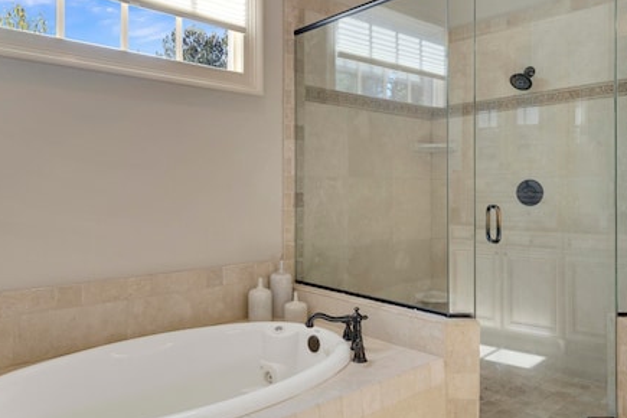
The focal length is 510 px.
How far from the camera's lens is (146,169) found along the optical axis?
2329mm

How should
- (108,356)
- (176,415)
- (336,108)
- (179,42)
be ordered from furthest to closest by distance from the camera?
1. (336,108)
2. (179,42)
3. (108,356)
4. (176,415)

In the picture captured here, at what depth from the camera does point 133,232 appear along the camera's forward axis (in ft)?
7.56

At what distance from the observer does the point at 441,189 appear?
247cm

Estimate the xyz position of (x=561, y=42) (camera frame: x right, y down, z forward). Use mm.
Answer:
(1344, -904, 2756)

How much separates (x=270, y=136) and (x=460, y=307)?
135 centimetres

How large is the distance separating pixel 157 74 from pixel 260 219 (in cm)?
93

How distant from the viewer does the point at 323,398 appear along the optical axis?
1.68 meters

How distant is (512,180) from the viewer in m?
2.81

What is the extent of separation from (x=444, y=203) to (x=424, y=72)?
683mm

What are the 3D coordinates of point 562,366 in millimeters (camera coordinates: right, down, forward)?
(1302, 824, 2683)

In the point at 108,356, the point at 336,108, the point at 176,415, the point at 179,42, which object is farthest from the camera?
the point at 336,108

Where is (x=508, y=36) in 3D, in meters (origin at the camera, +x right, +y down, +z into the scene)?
(1.09, -0.96, 2.83)

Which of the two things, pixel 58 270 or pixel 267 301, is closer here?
pixel 58 270

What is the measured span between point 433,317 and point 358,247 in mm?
764

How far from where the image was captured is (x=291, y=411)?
1575mm

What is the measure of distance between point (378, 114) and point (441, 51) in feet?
1.92

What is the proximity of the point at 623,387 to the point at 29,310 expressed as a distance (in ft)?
8.25

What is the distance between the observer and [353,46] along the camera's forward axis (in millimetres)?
2812

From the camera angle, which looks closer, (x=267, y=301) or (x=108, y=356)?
(x=108, y=356)

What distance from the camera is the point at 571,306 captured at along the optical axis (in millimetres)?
2744

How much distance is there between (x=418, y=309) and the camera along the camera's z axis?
7.59 ft

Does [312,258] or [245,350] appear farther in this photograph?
[312,258]
